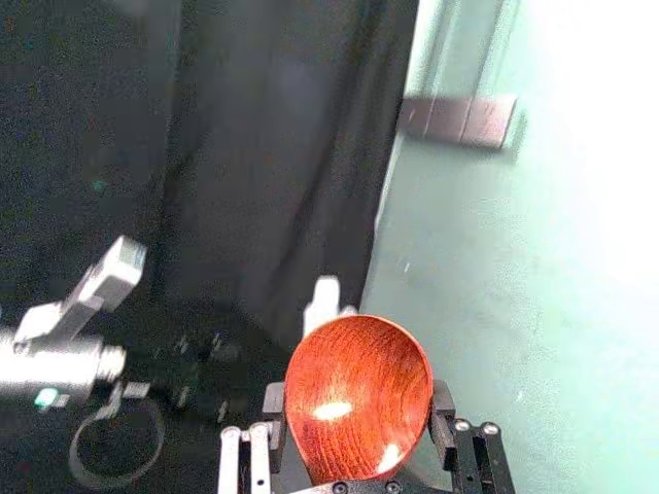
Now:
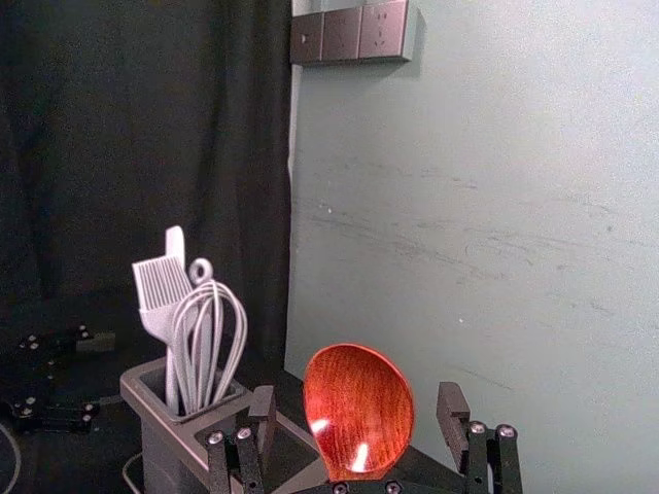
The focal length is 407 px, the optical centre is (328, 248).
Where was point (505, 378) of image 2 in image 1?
[557, 461]
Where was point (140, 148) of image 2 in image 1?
[256, 185]
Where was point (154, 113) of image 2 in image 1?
[274, 158]
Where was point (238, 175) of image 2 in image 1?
[330, 220]
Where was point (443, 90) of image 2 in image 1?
[535, 180]
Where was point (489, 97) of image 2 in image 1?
[579, 195]
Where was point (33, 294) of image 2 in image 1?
[144, 293]
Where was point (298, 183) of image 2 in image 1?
[380, 236]
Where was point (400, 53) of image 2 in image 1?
[500, 143]
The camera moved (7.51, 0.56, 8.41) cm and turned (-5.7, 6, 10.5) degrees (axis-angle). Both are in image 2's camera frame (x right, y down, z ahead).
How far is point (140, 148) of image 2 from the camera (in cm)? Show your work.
Match in image 1: (256, 185)
Lens distortion: small
Corrected for the turn = (256, 185) rotated by (5.7, -6, -10.5) degrees = (195, 160)
Shift in x = 195 - 140 = 55 px
Pixels from centre = 195 - 328 = -133 px
Depth = (focal length × move right - pixels from centre × move ahead) / shift = (407 × 7.51 - (-133) × 8.41) / 55 = (3056.57 - (-1118.53)) / 55 = 4175.1 / 55 = 75.9 cm
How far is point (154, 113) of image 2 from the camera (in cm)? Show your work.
Match in image 1: (274, 158)
Lens distortion: small
Corrected for the turn = (274, 158) rotated by (5.7, -6, -10.5) degrees = (208, 128)
Shift in x = 208 - 154 = 54 px
Pixels from centre = 208 - 328 = -120 px
Depth = (focal length × move right - pixels from centre × move ahead) / shift = (407 × 7.51 - (-120) × 8.41) / 54 = (3056.57 - (-1009.2)) / 54 = 4065.77 / 54 = 75.3 cm
